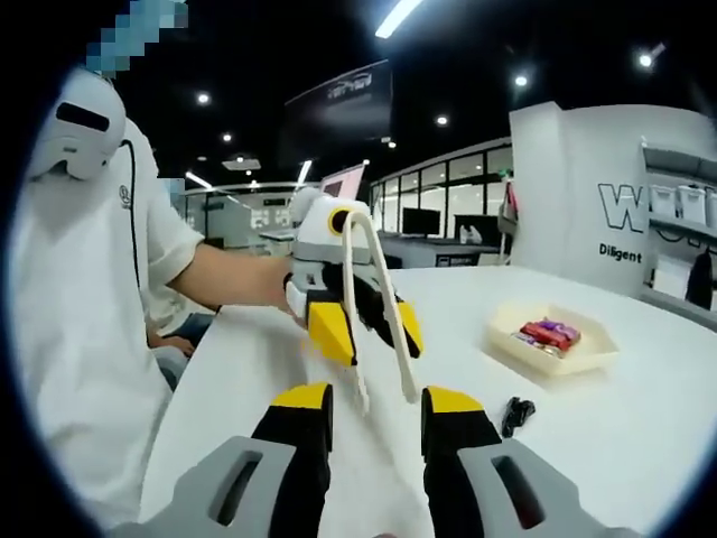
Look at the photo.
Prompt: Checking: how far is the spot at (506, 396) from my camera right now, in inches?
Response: 7.2 in.

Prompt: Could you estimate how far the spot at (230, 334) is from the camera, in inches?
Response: 11.4 in.

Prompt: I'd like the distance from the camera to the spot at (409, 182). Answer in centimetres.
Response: 494.8 cm.

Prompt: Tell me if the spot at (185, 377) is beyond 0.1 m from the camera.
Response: Yes.

